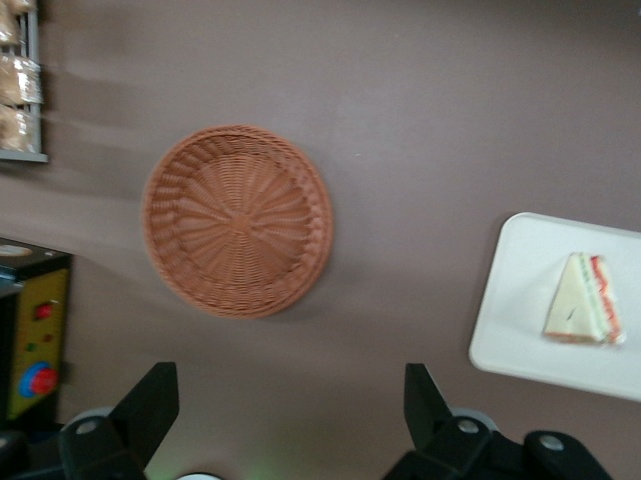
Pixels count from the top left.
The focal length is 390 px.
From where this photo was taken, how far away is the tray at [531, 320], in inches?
Approximately 24.7in.

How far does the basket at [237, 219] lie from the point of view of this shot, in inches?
Approximately 24.6in.

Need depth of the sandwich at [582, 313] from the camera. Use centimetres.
Approximately 57.9cm.

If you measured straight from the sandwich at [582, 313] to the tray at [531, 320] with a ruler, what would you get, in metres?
Approximately 0.073m.

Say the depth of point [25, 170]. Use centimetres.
Approximately 64.6cm.

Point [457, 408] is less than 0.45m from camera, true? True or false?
False.

